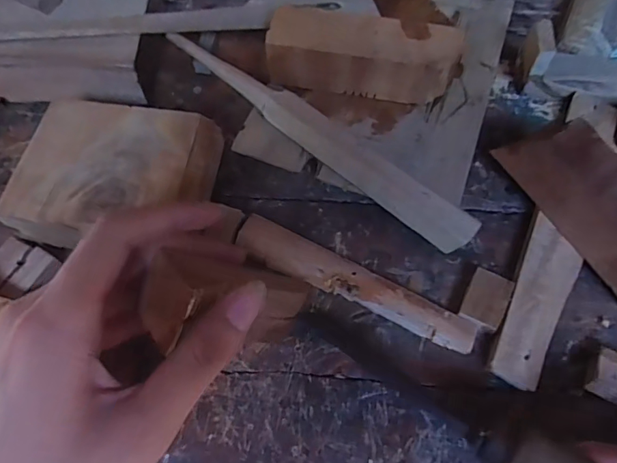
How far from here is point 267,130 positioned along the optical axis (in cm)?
31.7

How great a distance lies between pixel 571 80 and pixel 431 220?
0.555ft

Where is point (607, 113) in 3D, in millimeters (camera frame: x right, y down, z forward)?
(212, -83, 343)

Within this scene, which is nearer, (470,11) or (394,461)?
(394,461)

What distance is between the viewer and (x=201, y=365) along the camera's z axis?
17.4 cm

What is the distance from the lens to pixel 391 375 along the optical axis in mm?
257

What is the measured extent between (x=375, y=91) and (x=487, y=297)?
15.2 cm

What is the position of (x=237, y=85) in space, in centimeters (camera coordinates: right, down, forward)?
(-4.7, -9.6, 31.2)

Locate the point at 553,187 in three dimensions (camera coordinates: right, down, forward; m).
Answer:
(0.144, -0.026, 0.284)

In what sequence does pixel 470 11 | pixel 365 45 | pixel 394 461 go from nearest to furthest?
pixel 394 461 → pixel 365 45 → pixel 470 11

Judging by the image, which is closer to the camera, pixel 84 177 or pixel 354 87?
pixel 84 177

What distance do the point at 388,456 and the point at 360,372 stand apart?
1.68 inches

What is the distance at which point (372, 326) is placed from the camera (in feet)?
0.887

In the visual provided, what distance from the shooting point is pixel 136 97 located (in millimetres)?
326

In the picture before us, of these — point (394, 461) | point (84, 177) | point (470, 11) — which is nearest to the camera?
point (394, 461)

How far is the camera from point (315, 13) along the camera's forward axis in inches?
12.48

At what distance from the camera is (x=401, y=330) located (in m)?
0.270

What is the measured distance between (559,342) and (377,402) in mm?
111

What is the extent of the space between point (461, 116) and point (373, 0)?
12.3 centimetres

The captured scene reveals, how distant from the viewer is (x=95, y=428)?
0.531 feet

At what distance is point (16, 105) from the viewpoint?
332mm

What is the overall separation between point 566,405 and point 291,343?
0.150 m

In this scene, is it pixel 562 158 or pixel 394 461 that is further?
pixel 562 158
